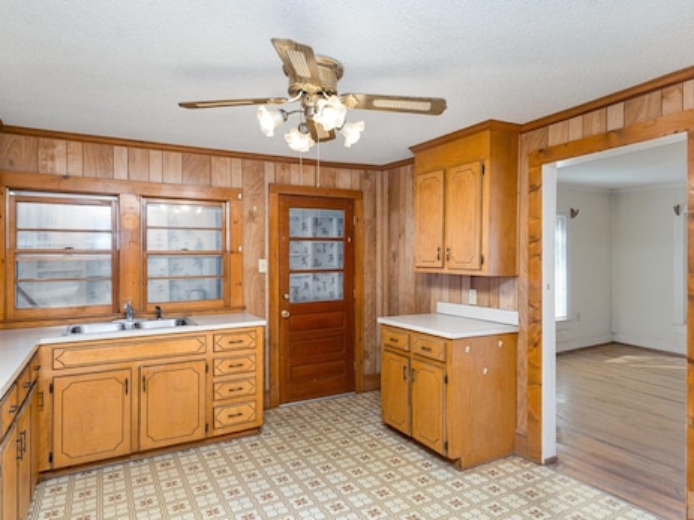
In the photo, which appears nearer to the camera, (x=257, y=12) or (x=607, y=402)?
(x=257, y=12)

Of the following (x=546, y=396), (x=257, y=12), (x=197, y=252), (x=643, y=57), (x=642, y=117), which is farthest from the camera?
(x=197, y=252)

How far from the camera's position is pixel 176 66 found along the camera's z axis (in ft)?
7.64

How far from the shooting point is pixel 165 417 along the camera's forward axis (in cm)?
332

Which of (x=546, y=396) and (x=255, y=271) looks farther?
(x=255, y=271)

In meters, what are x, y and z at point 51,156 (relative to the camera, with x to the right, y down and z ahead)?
(-2.25, -0.79, 3.57)

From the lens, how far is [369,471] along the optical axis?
3.06m

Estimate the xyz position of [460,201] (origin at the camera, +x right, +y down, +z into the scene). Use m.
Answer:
(0.87, -0.44, 3.43)

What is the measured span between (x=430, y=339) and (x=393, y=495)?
103cm

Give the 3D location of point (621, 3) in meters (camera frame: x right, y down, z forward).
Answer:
(1.04, -0.97, 1.70)

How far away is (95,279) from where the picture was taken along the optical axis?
147 inches

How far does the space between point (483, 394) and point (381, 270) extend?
2.01 meters

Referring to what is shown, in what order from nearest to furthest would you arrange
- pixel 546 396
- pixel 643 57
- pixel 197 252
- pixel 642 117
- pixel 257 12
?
1. pixel 257 12
2. pixel 643 57
3. pixel 642 117
4. pixel 546 396
5. pixel 197 252

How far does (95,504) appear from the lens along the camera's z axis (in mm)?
2708

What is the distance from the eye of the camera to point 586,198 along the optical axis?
6.73 m

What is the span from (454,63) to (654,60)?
0.97m

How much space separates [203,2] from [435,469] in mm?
2968

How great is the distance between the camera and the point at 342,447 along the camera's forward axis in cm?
344

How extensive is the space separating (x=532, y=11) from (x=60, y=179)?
3438 mm

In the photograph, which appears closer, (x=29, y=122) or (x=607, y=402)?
(x=29, y=122)

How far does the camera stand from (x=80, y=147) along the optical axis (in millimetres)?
3657

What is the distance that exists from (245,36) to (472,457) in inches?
113

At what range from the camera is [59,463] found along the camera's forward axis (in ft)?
9.81
